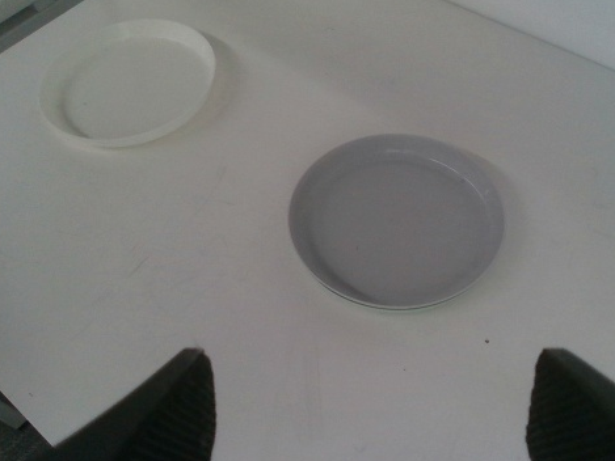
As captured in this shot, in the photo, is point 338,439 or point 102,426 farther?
point 338,439

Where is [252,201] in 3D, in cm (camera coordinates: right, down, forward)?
(-5.1, -2.7, 55.1)

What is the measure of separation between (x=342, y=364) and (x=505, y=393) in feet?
0.401

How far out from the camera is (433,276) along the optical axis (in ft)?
1.592

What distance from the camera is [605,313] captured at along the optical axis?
45.6 cm

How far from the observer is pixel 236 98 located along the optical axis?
2.037 feet

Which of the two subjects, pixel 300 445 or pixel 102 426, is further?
pixel 300 445

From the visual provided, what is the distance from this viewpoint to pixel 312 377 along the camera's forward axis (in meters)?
0.454

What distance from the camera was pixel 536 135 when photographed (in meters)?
0.558

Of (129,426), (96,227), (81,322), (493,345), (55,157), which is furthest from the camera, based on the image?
(55,157)

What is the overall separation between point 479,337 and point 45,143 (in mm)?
472

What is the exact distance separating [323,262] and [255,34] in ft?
1.009

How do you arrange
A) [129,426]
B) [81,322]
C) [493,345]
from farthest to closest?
1. [81,322]
2. [493,345]
3. [129,426]

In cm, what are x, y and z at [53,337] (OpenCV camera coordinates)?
(-20.7, 8.7, 50.0)

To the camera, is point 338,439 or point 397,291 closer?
point 338,439

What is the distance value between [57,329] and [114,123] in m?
0.229

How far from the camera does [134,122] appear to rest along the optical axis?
0.625 m

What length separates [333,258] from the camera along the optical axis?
1.659ft

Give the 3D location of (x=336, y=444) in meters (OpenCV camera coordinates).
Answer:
(0.021, 0.153, 0.424)

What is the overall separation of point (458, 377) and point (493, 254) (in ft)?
0.350

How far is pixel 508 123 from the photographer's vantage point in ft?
1.864

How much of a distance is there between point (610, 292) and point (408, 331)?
166 millimetres

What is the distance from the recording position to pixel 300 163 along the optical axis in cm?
56.4
